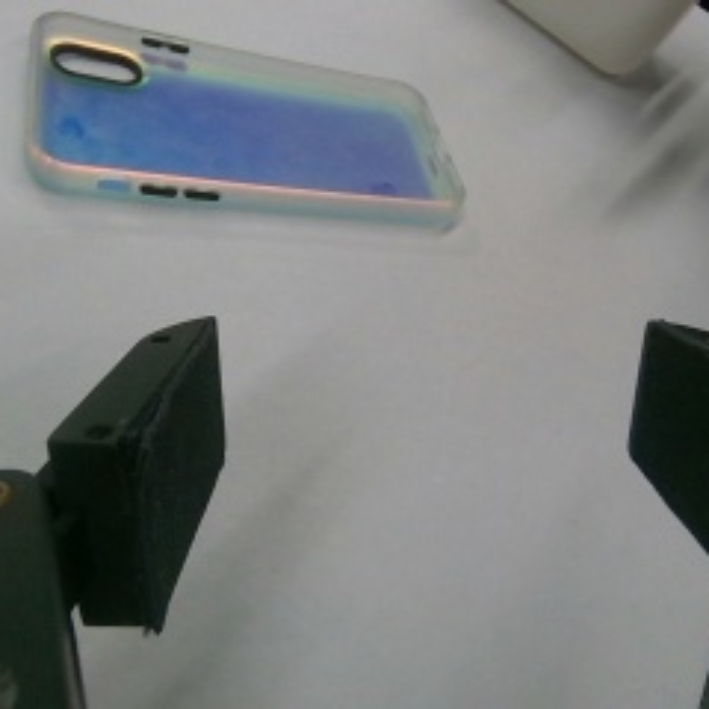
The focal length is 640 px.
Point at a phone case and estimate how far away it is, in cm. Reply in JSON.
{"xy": [172, 122], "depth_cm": 21.9}
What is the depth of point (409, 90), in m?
0.28
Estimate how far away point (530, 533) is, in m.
0.18
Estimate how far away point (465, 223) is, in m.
0.25
